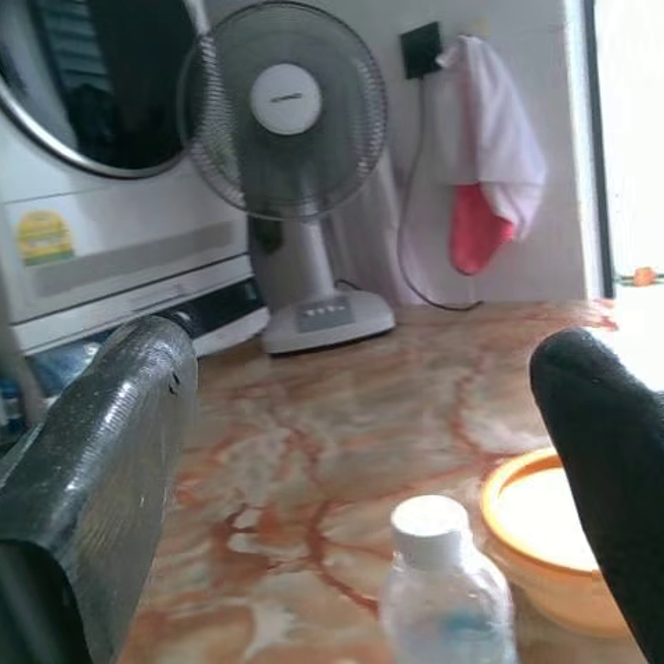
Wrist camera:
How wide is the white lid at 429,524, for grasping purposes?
30 mm

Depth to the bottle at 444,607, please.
215 mm

